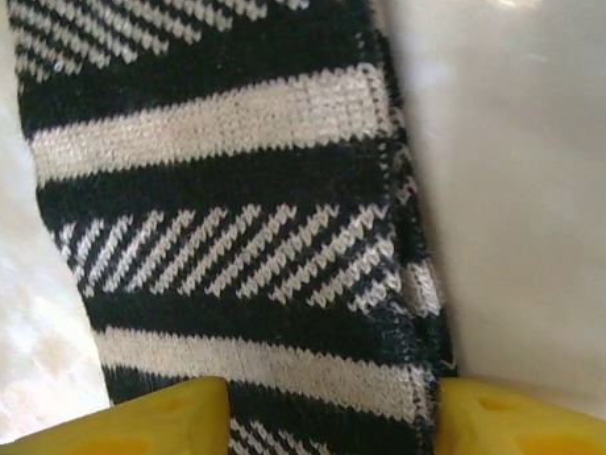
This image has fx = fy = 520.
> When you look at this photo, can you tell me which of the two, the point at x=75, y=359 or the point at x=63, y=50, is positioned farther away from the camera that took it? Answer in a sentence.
Of the point at x=75, y=359 and the point at x=63, y=50, the more remote from the camera is the point at x=75, y=359.
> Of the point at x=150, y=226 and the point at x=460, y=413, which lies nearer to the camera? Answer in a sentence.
Of the point at x=150, y=226 and the point at x=460, y=413, the lower depth value goes to the point at x=460, y=413.
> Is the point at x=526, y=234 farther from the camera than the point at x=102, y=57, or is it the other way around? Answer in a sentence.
Of the point at x=526, y=234 and the point at x=102, y=57, the more remote from the camera is the point at x=102, y=57.
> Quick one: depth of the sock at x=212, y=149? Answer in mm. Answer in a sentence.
In camera coordinates, the sock at x=212, y=149 has a depth of 94mm.
